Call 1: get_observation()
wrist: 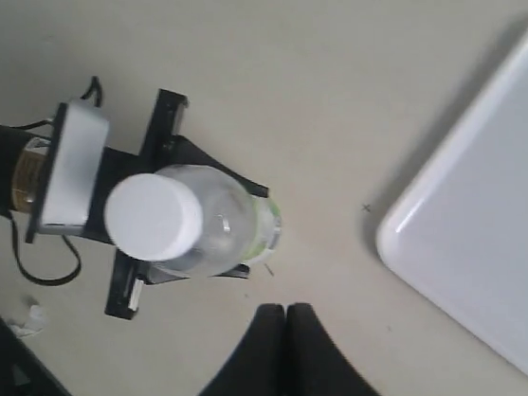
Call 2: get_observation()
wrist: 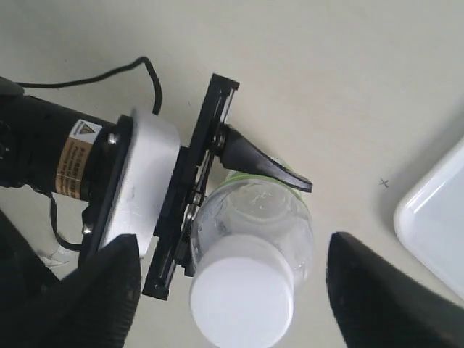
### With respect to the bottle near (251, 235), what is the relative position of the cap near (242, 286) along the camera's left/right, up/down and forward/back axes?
Left 0.5 cm; down 1.5 cm; back 1.8 cm

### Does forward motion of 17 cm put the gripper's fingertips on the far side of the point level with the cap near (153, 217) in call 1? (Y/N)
Y

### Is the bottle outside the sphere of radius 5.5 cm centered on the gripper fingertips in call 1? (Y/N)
Y

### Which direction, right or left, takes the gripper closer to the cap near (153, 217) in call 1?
Left

